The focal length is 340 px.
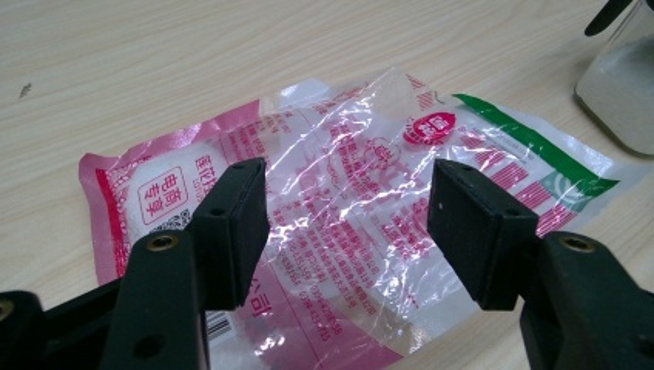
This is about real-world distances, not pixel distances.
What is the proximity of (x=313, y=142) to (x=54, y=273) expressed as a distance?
0.469ft

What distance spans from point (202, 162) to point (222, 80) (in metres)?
0.104

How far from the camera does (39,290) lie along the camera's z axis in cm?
15.8

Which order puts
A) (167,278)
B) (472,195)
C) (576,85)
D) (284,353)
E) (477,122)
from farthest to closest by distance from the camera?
1. (576,85)
2. (477,122)
3. (284,353)
4. (472,195)
5. (167,278)

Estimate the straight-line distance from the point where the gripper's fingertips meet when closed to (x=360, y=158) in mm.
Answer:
61

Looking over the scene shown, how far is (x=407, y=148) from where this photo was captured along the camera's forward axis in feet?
0.563

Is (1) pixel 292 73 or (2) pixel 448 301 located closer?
(2) pixel 448 301

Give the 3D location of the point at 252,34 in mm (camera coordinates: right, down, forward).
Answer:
(-62, -125, 276)

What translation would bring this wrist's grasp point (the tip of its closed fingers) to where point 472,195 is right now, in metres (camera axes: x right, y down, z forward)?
(0.027, 0.000, -0.028)

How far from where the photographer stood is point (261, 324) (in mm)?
132

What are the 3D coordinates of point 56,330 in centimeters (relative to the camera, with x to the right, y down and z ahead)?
(-5.1, 2.8, 6.3)

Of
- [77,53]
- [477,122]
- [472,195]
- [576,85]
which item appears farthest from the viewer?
[77,53]

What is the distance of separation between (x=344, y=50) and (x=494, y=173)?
0.163 meters

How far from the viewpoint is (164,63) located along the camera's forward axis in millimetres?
255

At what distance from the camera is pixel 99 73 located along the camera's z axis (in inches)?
9.81

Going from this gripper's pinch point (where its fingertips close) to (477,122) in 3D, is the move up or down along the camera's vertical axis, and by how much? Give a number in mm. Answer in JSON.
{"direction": "up", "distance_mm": 34}

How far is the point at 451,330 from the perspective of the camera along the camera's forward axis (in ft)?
0.488

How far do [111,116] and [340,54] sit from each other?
169 millimetres

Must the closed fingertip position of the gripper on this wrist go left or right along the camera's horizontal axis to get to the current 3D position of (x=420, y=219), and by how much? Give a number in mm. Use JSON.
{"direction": "right", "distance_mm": 32}

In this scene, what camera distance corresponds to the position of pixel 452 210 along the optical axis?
0.093 metres

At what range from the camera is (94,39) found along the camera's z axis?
0.899 feet

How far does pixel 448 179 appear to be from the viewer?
0.095 m

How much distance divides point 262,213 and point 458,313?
0.278 ft

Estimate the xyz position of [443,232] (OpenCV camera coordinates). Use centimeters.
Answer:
(3.4, 1.4, 9.9)

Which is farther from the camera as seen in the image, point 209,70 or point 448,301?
point 209,70

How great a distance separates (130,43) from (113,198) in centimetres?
16.4

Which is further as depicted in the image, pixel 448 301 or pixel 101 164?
pixel 101 164
